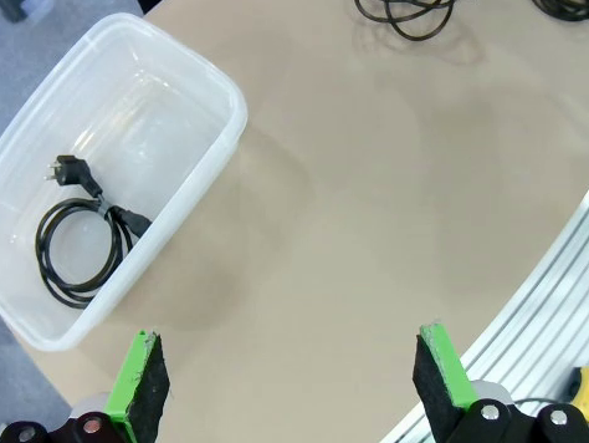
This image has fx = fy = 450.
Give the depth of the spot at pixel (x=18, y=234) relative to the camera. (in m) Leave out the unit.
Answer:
0.498
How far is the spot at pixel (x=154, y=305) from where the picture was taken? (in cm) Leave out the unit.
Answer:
50.6
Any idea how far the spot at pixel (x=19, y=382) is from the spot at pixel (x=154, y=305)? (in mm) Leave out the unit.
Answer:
1306
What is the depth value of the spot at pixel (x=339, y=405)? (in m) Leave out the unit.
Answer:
0.488
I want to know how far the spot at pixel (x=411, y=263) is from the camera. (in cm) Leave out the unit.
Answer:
50.8
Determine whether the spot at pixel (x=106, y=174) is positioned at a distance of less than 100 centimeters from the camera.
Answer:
yes
